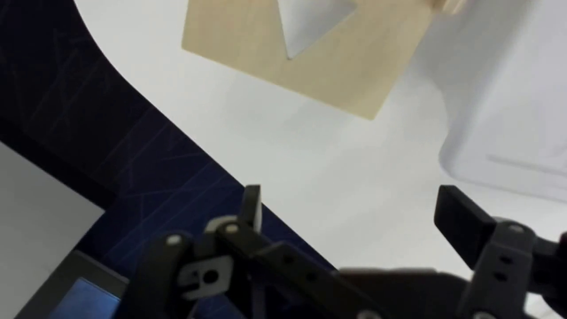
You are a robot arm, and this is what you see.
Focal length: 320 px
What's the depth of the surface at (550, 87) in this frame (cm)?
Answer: 25.0 cm, roughly.
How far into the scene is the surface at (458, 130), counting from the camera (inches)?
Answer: Somewhere near 9.5 in.
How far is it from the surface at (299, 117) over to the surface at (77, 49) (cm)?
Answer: 113.2 cm
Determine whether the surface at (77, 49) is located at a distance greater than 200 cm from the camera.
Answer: No
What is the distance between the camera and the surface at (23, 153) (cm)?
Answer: 136.0 cm, roughly.
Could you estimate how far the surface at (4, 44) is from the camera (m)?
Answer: Close to 1.161 m.
